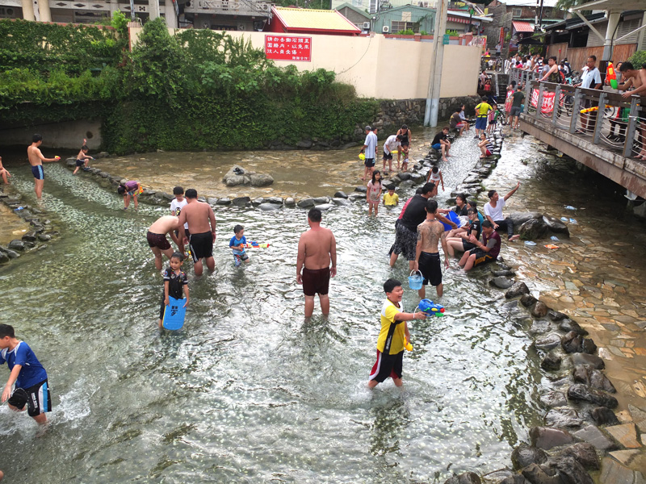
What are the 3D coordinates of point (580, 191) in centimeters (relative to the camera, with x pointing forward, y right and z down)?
(1409, 740, -145)

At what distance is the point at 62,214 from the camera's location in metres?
12.0

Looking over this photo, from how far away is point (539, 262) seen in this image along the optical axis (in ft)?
31.2

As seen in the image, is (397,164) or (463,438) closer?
(463,438)

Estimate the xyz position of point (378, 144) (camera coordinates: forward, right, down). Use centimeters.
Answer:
(2014, 227, -400)

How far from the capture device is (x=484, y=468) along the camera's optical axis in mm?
4922

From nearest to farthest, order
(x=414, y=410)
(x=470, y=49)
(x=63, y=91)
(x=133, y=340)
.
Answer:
(x=414, y=410) → (x=133, y=340) → (x=63, y=91) → (x=470, y=49)

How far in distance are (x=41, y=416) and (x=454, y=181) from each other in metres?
12.8

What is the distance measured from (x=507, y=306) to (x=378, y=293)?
211cm

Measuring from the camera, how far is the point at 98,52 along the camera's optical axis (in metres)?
18.1

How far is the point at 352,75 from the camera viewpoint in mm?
20781

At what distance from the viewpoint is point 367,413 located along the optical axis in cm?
567

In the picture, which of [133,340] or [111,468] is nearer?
[111,468]

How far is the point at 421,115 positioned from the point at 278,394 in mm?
19291

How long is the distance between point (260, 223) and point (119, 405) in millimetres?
6437

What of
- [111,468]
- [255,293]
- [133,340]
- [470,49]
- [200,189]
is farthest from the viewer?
[470,49]

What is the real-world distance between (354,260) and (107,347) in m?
4.75

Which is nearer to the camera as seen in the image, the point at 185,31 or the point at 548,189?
the point at 548,189

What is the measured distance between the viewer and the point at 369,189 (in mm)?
11852

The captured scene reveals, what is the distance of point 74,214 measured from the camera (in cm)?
1205

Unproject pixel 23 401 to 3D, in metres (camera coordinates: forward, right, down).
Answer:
(5.13, -3.13, 1.67)

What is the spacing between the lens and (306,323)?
750 centimetres

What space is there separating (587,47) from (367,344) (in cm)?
2283
